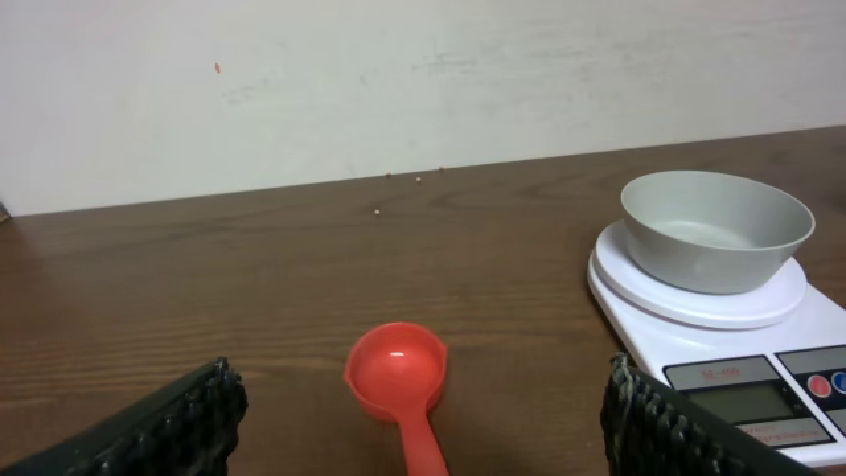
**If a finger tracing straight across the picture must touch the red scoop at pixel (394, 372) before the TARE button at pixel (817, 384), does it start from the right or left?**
left

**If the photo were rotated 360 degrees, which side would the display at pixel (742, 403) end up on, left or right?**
right

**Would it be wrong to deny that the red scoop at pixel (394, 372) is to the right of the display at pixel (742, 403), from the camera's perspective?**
no

